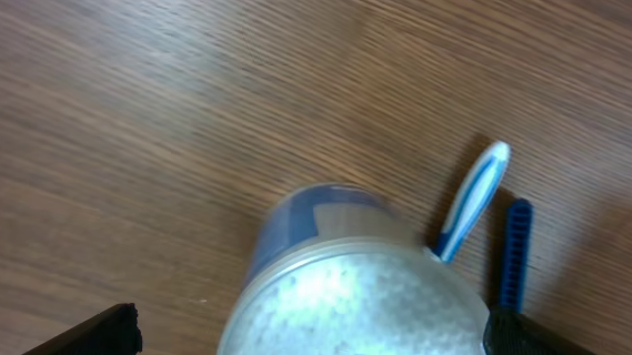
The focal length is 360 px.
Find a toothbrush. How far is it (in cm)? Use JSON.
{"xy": [482, 181], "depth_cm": 16.6}
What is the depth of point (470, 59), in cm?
16.0
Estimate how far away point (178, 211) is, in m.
0.173
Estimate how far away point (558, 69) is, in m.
0.163
